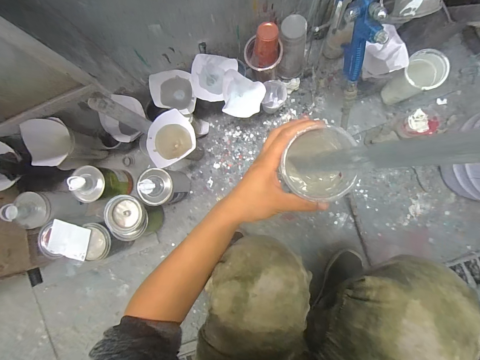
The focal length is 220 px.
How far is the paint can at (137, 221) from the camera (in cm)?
63.2
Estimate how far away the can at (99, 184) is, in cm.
62.5
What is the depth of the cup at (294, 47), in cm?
59.2
